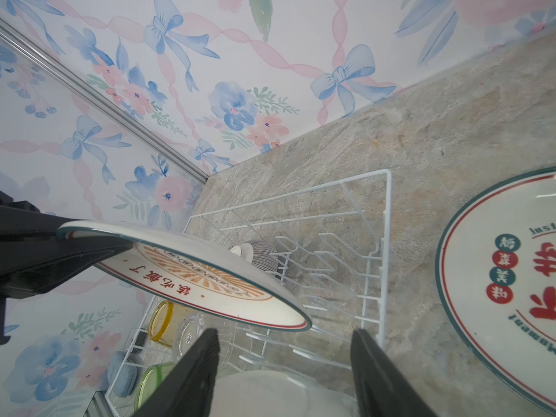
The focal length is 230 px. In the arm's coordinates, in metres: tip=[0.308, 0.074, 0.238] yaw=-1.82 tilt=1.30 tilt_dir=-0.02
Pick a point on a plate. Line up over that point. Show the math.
Plate: at (537, 251)
Going straight down, the gripper lands at: (427, 397)
Offset right in the image ≈ 0.138 m
Offset up in the image ≈ 0.092 m
Image right, in the arm's axes = (cos(yaw), sin(yaw)) = (cos(-1.82), sin(-1.82)) = (-0.247, -0.969)
Image up, in the arm's axes = (-sin(yaw), cos(yaw)) = (0.969, -0.247)
Move = offset right · image right + offset up · image up = 0.138 · (-0.247, -0.969) + 0.092 · (0.969, -0.247) = (0.055, -0.156) m
Goal = tip + move = (0.308, 0.074) + (0.055, -0.156) = (0.363, -0.082) m
Distance to move = √(0.055² + (-0.156)²) = 0.165 m
Lined up before the move (within 0.02 m)? 0.165 ≥ 0.02, so no
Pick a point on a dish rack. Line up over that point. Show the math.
Dish rack: at (326, 223)
Going straight down, the gripper lands at: (427, 397)
Offset right in the image ≈ -0.074 m
Offset up in the image ≈ 0.239 m
Image right, in the arm's axes = (cos(yaw), sin(yaw)) = (cos(-1.82), sin(-1.82)) = (-0.247, -0.969)
Image up, in the arm's axes = (-sin(yaw), cos(yaw)) = (0.969, -0.247)
Move = offset right · image right + offset up · image up = -0.074 · (-0.247, -0.969) + 0.239 · (0.969, -0.247) = (0.250, 0.013) m
Goal = tip + move = (0.308, 0.074) + (0.250, 0.013) = (0.558, 0.087) m
Distance to move = √(0.250² + 0.013²) = 0.250 m
Lined up before the move (within 0.02 m)? 0.250 ≥ 0.02, so no
